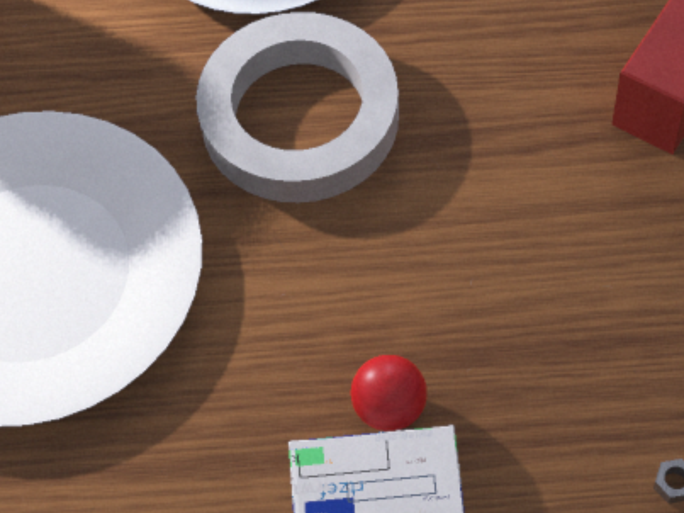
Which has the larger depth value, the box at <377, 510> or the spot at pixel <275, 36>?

The spot at pixel <275, 36>.

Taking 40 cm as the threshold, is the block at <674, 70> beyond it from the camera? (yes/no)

Yes.

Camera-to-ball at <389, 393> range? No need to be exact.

84 cm.

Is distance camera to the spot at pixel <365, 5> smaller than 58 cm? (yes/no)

No.

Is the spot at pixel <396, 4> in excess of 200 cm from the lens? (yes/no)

No.

